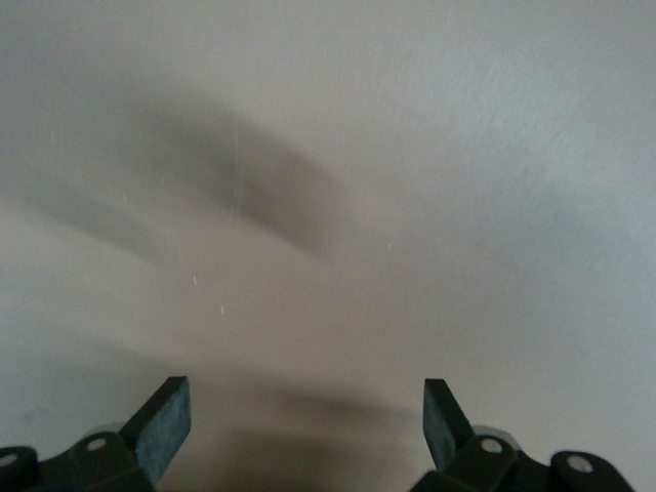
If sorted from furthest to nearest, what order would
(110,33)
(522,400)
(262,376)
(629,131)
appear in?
(522,400) → (262,376) → (629,131) → (110,33)

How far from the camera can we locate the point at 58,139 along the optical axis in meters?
0.186

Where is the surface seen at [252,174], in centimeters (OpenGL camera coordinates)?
(-3.9, 3.8, -19.8)

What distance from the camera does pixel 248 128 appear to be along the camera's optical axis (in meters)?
0.187

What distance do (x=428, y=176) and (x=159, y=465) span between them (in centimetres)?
16.7

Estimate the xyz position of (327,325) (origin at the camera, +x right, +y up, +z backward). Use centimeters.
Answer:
(-0.2, -4.7, -24.9)

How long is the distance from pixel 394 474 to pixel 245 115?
0.312 meters

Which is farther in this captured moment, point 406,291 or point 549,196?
point 406,291

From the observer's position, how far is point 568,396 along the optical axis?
0.294m

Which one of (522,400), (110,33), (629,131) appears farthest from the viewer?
(522,400)

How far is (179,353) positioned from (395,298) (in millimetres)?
143

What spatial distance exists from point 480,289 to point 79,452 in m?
0.210

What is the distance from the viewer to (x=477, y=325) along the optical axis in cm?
25.5

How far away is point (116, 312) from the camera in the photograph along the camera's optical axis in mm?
238

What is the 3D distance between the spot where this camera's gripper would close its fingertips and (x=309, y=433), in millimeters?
160

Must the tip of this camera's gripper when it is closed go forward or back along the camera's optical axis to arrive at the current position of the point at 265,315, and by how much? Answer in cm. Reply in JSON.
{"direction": "forward", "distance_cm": 7.9}

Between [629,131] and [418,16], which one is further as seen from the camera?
[629,131]

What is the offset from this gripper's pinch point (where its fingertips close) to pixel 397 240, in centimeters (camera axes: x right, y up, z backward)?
(4.7, 6.8, -5.6)

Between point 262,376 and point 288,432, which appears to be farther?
point 288,432

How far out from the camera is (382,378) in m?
0.276

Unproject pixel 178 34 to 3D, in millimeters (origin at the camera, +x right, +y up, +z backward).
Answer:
(-64, 91, -166)

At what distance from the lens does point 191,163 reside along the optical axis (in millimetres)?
194

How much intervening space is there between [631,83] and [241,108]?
0.180m

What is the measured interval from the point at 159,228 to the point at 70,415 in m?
0.178

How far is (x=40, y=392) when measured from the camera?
0.884ft

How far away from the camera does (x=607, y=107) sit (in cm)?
18.7

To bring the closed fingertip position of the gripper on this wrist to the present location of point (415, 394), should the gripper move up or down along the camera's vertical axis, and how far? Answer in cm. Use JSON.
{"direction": "down", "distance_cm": 4.1}
